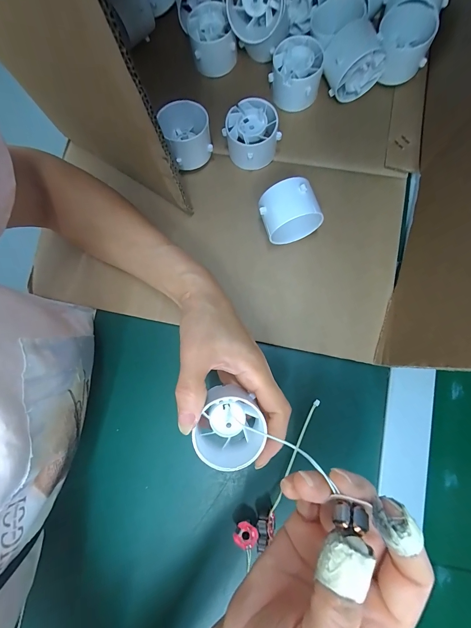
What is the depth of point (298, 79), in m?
0.257
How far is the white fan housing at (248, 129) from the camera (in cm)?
27.1
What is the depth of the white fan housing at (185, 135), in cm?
27.1
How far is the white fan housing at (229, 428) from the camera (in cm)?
20.5
